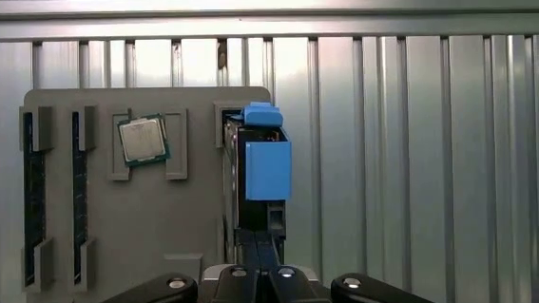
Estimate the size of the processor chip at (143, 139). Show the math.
True size: about 3.6 cm
Opposite edges: (139, 118), (148, 162)
Apparent size = sqrt((148 - 139)^2 + (162 - 118)^2) = 45 px
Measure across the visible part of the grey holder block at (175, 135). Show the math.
True size: about 5.8 cm
Opposite edges: (175, 108), (175, 179)
Apparent size = 179 - 108 = 71 px
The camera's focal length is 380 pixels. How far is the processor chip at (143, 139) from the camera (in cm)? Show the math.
Distance = focal length * true size / apparent size = 380 * 3.6 / 45 = 30.4 cm
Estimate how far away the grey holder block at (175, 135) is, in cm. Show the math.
Distance = focal length * true size / apparent size = 380 * 5.8 / 71 = 31.0 cm
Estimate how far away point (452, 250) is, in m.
0.33
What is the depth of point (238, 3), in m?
0.33
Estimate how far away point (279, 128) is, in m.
0.17
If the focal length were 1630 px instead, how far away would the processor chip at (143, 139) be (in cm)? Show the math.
Distance = focal length * true size / apparent size = 1630 * 3.6 / 45 = 130.4 cm
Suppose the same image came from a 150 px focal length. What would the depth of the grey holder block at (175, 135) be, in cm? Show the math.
Distance = focal length * true size / apparent size = 150 * 5.8 / 71 = 12.3 cm
